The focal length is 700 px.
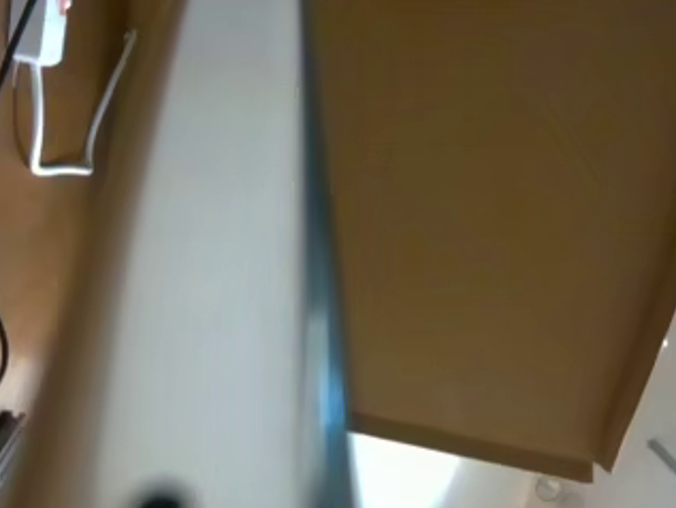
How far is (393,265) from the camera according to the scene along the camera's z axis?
0.913 metres

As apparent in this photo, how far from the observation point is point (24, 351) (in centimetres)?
63.2

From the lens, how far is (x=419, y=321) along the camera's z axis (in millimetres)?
930

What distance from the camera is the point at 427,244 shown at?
91.0 centimetres

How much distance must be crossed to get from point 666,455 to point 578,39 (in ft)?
8.512

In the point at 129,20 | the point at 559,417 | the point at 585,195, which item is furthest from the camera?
the point at 559,417

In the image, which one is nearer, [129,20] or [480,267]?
[129,20]

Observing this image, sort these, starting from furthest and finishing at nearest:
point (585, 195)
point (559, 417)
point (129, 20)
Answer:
1. point (559, 417)
2. point (585, 195)
3. point (129, 20)

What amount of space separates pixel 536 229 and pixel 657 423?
2.377m

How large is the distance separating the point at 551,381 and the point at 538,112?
356 millimetres

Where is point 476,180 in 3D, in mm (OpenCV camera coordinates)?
(170, -90, 896)

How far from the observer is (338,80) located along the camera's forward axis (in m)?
0.858

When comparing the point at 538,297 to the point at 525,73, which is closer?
the point at 525,73

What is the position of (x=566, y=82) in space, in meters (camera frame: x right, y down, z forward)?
(0.269, -0.203, 0.876)

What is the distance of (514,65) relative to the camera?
2.844 feet

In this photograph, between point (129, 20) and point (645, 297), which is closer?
point (129, 20)

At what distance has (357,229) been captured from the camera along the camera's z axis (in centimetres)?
89.9

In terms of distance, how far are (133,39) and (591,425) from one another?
0.797 metres

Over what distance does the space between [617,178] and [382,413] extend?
0.423 meters

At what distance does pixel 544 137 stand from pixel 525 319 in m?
0.233

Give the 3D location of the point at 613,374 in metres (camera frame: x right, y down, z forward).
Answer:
(0.370, 0.165, 0.971)

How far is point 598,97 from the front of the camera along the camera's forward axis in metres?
0.883

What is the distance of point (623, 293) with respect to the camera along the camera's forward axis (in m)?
0.946
